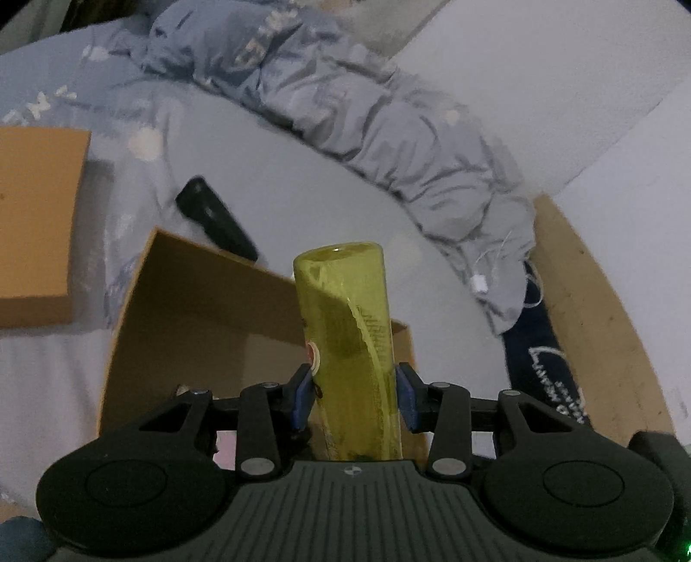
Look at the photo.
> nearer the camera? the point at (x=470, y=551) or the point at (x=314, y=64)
The point at (x=470, y=551).
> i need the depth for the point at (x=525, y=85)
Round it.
88 cm.
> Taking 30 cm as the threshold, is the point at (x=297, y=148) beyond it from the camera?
Yep.
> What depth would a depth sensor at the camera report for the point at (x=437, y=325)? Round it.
59 cm.
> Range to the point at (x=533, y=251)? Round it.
114 cm.
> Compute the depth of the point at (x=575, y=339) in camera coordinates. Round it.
87 cm.
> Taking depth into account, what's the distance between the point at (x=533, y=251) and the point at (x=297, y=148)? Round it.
99 cm.
